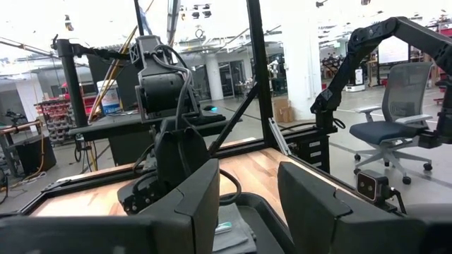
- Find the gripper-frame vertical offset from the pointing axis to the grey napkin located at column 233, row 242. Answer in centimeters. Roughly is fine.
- It's 25 cm down in the gripper's frame.
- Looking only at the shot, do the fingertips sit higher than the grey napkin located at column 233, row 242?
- Yes.
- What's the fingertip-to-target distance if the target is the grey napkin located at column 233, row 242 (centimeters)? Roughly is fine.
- I estimate 31 cm.
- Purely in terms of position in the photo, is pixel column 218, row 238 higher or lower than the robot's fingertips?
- In the photo, pixel column 218, row 238 appears lower than the robot's fingertips.
